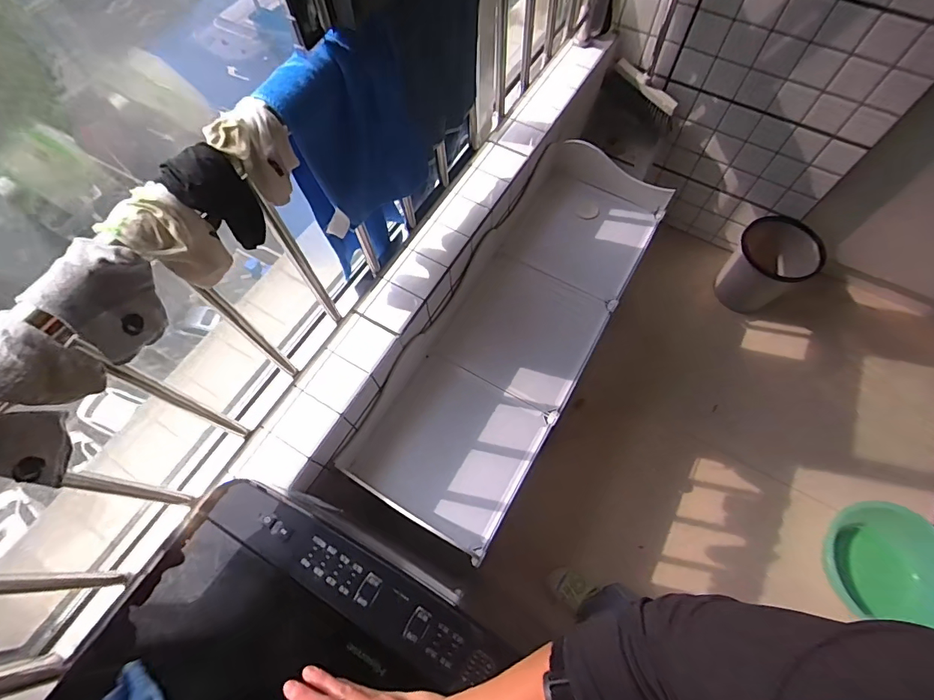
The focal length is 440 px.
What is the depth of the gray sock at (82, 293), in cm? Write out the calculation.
Edge pixels: (52, 263), (165, 331)
Real span: about 13.0 cm
Span in the image = sqrt((165 - 52)^2 + (331 - 263)^2) = 132 px
Distance from the camera = focal length * real span / span in the image = 440 * 13.0 / 132 = 43.3 cm
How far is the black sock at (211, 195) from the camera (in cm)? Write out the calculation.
Edge pixels: (162, 162), (264, 242)
Real span: about 14.7 cm
Span in the image = sqrt((264 - 162)^2 + (242 - 162)^2) = 130 px
Distance from the camera = focal length * real span / span in the image = 440 * 14.7 / 130 = 49.8 cm
